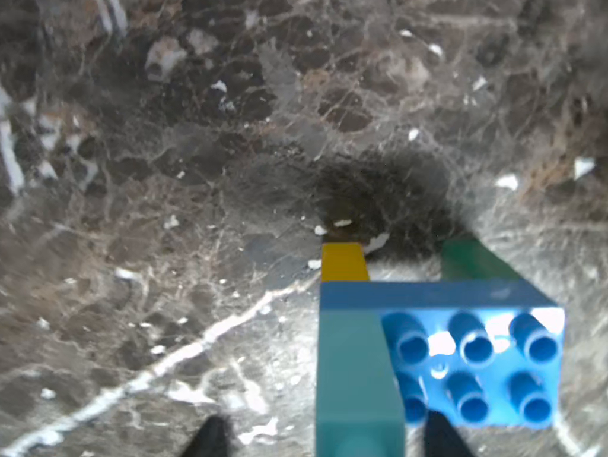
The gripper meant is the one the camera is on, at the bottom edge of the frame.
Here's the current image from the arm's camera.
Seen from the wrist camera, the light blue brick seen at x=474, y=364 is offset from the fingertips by 3.9 cm to the right.
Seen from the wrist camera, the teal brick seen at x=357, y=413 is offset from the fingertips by 0.6 cm to the right.
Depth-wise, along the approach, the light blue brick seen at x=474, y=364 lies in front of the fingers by 1.1 cm.
